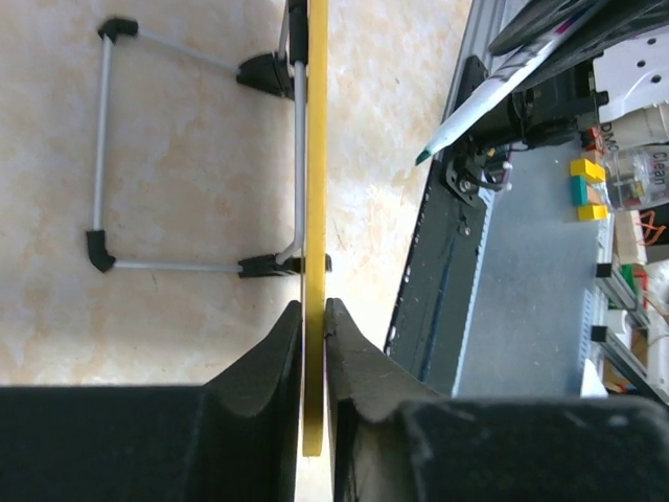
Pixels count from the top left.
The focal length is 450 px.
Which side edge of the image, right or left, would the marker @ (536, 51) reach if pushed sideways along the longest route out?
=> Left.
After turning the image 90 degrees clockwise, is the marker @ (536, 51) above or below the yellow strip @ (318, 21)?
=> Below.
